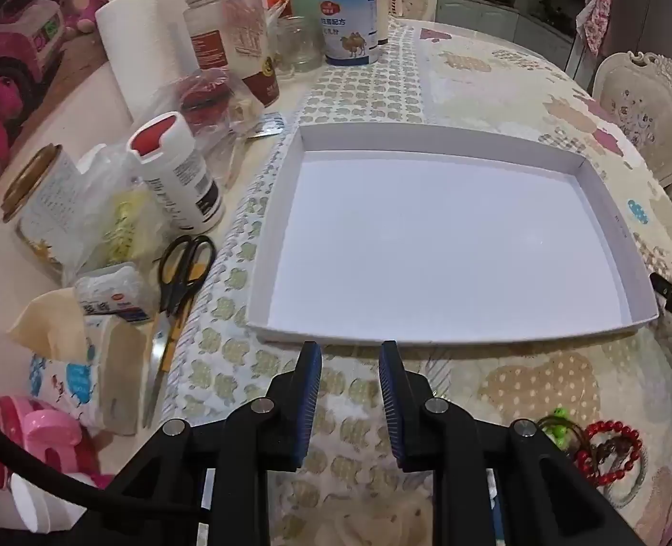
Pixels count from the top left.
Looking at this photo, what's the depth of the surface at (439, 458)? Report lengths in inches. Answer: It's about 2.3 in away.
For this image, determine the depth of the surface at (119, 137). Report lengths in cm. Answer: It's about 27.1 cm away.
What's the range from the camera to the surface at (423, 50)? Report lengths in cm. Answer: 46.6 cm or so.
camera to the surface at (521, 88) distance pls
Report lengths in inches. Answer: Around 14.9 in.
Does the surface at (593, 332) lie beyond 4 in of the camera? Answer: Yes.
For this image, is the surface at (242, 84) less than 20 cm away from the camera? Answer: No.
